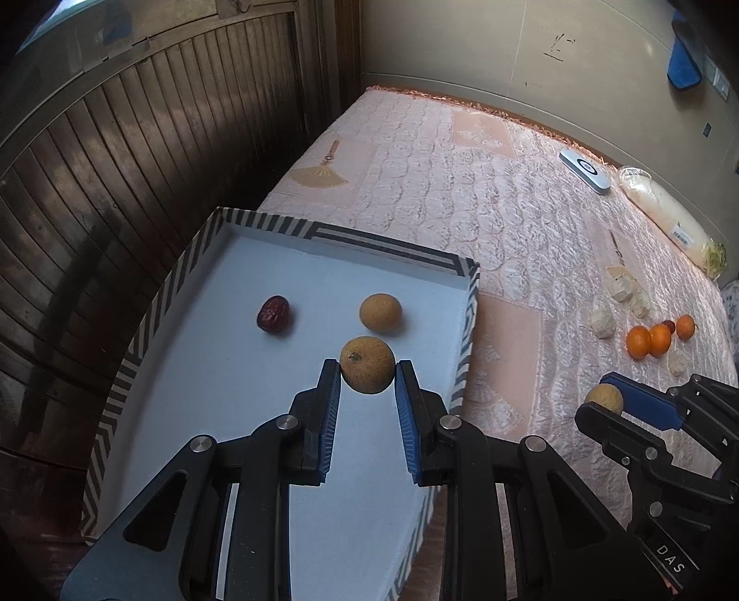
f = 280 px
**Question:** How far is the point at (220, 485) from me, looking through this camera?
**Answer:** about 6.1 cm

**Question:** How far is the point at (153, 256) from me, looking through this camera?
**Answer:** about 26.2 cm

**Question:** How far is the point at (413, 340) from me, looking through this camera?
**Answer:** about 19.9 cm

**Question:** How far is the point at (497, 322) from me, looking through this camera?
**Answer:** about 20.7 cm

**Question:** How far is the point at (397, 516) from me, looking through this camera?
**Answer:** about 14.0 cm

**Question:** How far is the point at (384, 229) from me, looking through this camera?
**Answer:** about 25.2 cm

